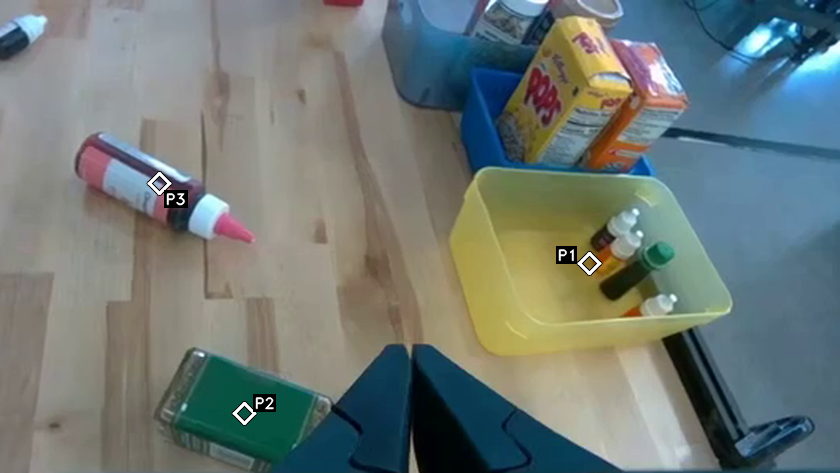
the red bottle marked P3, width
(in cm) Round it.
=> 3
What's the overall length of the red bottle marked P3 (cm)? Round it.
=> 12
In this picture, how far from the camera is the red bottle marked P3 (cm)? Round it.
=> 32
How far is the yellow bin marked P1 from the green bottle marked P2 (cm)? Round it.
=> 32
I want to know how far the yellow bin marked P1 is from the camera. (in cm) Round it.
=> 45
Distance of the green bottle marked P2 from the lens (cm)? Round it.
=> 26
